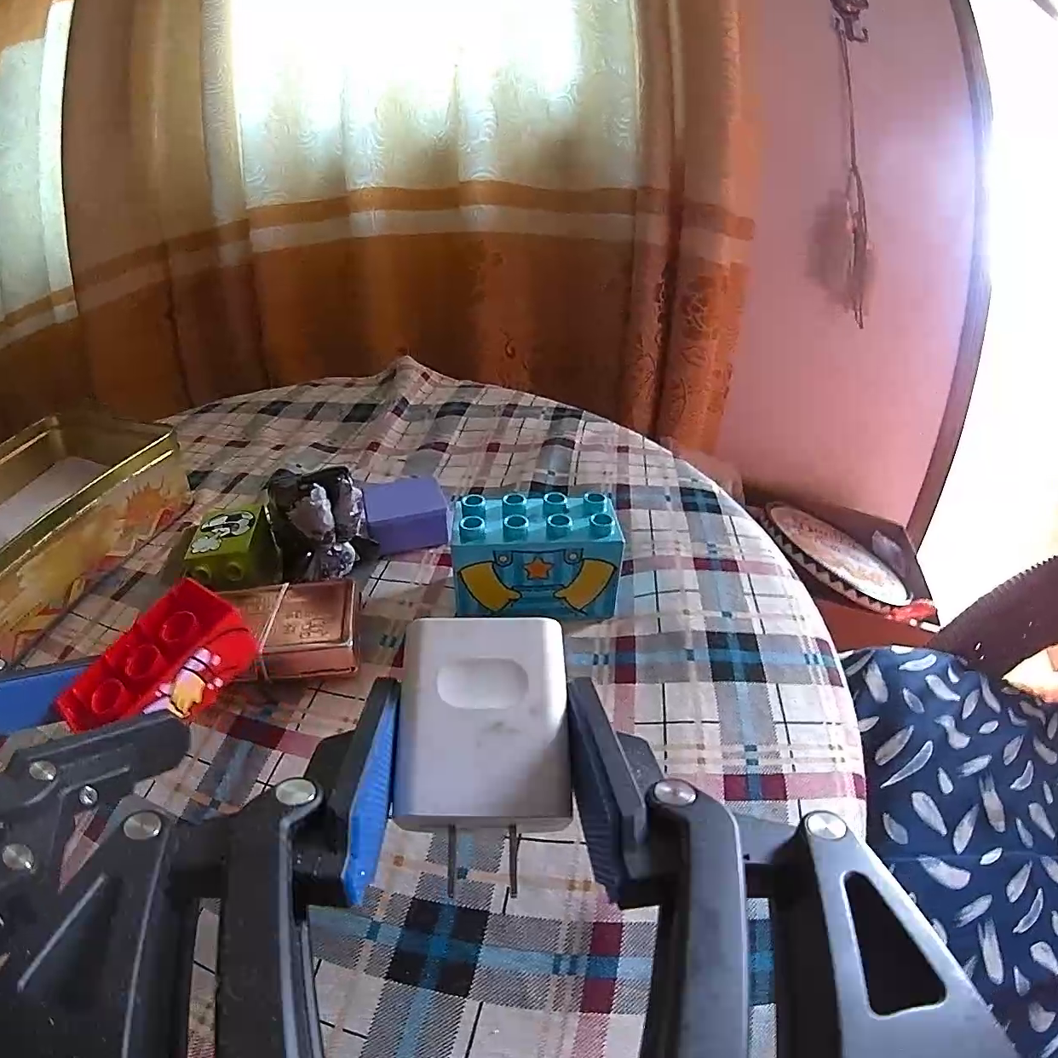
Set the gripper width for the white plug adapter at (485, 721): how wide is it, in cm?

3.5 cm.

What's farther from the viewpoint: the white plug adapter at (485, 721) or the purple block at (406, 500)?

The purple block.

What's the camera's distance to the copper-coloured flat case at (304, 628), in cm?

18.1 cm.

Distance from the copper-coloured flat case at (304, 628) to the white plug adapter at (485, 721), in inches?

4.0 in.

